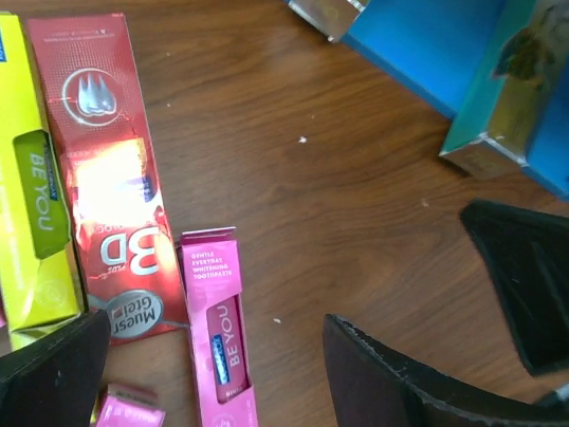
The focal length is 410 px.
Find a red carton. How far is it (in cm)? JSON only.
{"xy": [84, 53], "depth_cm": 24.1}
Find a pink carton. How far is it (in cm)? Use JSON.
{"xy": [207, 253], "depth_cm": 26.4}
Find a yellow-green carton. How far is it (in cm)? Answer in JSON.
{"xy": [30, 224], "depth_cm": 19.5}
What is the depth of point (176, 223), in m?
0.29
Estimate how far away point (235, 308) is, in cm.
28.3
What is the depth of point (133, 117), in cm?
24.6
